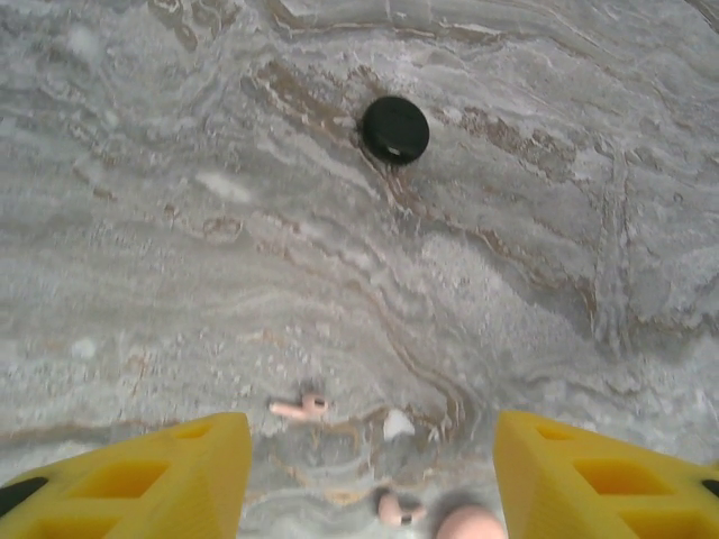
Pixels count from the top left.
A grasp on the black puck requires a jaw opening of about 1.9 inches.
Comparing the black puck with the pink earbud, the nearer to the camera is the pink earbud.
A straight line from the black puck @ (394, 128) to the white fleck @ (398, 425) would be 7.6 inches long.
